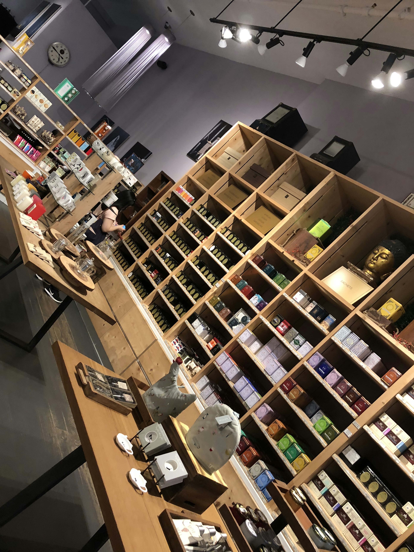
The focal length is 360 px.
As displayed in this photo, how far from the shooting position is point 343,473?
264cm

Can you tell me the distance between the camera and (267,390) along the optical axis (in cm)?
350

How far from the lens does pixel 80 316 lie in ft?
14.0

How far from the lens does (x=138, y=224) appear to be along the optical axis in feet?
16.1

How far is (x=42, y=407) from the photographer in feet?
9.21

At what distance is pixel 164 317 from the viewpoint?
388 centimetres

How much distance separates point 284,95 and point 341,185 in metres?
2.81

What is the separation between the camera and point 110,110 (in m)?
8.68

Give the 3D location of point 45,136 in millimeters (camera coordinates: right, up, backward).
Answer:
(-2551, 2205, -5664)

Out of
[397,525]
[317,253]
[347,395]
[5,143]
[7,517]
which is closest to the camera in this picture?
[7,517]

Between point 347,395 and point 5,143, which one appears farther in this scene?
point 5,143

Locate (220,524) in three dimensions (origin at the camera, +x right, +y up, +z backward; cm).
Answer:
(7, -133, -192)

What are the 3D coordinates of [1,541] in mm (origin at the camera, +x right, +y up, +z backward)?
(-1133, -1466, -1978)

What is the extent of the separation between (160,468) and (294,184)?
3.30m

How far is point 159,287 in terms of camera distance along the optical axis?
4.02 meters

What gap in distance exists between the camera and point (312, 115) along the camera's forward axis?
16.0 feet

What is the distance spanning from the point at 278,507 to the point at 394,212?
247cm

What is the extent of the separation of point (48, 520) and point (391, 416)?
7.78ft

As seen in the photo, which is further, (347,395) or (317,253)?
(317,253)

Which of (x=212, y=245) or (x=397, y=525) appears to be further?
(x=212, y=245)

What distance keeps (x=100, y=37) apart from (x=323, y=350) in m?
9.68

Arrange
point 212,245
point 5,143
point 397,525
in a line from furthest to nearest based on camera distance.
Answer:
point 5,143 > point 212,245 > point 397,525

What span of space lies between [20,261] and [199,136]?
456 centimetres
